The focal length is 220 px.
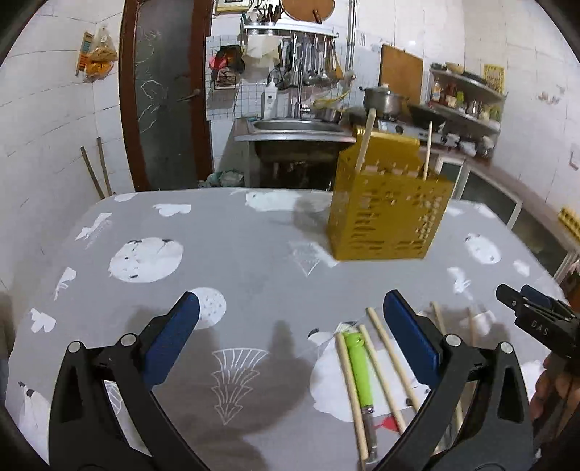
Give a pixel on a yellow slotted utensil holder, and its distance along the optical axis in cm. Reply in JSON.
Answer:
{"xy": [388, 214], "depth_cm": 25.7}

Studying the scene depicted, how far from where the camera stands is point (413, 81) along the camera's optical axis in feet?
4.246

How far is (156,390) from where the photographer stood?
136mm

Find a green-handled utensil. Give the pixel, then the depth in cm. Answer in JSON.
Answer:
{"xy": [359, 370], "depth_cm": 16.9}

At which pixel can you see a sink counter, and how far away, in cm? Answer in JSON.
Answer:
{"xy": [290, 130], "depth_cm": 91.6}

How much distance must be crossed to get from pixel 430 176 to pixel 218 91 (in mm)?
1361

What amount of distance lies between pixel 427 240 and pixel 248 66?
1332 millimetres

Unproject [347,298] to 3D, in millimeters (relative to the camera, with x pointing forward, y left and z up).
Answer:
(245, -66, -78)

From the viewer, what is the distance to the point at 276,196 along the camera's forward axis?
1.353 feet

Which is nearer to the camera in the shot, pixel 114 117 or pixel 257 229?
pixel 257 229

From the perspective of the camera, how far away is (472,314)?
0.213 metres

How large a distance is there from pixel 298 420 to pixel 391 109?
4.607 ft

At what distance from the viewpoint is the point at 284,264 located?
0.283 meters

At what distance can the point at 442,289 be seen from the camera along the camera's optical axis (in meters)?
0.252

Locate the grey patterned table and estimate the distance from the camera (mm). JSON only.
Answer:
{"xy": [236, 246], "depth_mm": 304}

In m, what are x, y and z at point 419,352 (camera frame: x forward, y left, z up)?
(0.067, -0.050, -0.047)

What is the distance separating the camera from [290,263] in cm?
28.6

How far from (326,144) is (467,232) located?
2.684 feet

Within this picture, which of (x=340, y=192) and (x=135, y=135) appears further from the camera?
(x=135, y=135)

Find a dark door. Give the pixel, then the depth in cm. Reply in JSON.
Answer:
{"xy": [163, 91], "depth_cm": 106.9}

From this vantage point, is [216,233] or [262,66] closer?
[216,233]

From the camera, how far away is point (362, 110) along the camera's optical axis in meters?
1.258
